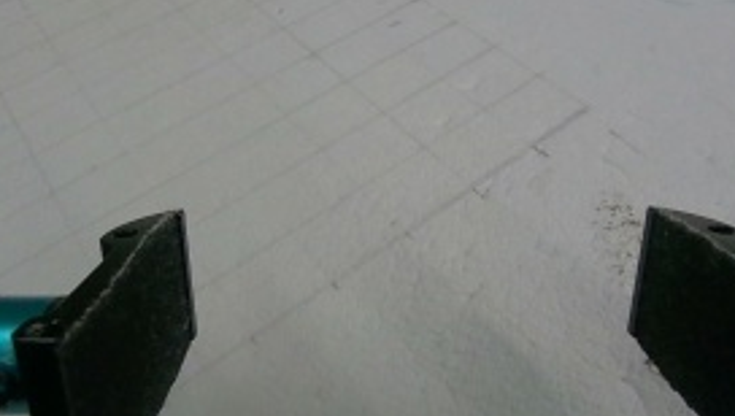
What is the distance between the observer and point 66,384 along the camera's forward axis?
63 mm

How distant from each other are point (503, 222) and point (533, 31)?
0.271 feet

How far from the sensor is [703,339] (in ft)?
0.28

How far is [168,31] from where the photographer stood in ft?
0.71

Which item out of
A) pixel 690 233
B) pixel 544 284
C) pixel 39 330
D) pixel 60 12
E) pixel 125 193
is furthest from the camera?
pixel 60 12

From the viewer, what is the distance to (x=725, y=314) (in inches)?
3.11

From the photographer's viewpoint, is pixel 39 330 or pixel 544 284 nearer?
pixel 39 330

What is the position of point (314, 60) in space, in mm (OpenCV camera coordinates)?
(-18, -50, 200)

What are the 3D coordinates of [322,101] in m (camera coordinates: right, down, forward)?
(-0.014, -0.034, 0.188)

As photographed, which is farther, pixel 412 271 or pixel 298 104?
pixel 298 104

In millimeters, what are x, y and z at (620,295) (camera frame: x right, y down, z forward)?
(59, 21, 139)

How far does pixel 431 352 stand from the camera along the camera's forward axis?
13.3cm

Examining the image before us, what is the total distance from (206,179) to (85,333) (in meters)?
0.11

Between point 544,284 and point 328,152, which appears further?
point 328,152

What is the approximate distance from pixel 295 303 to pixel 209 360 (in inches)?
0.95

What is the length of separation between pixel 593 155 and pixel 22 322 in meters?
0.14

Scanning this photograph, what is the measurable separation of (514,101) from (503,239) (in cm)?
5.2

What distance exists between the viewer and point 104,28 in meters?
0.22

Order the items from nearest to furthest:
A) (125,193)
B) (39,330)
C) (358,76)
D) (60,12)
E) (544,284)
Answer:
(39,330), (544,284), (125,193), (358,76), (60,12)

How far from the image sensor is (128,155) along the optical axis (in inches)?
7.03

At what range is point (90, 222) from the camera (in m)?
0.16

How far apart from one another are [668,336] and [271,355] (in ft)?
0.27

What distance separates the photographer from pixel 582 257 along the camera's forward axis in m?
0.15
